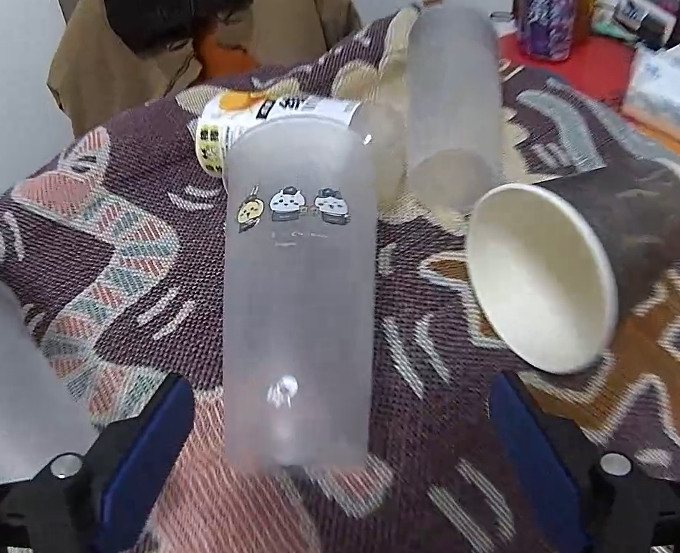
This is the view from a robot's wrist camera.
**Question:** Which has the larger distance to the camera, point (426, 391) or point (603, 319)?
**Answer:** point (426, 391)

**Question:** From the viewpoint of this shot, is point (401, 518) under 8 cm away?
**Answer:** no

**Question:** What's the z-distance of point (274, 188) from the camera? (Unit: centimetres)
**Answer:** approximately 19.2 cm

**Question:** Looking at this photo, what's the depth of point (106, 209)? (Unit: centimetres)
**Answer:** approximately 29.0 cm

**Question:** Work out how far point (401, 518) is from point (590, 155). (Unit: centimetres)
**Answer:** approximately 30.1 cm

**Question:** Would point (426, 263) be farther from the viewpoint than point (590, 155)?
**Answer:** no

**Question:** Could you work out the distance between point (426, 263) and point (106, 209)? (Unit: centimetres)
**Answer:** approximately 22.9 cm

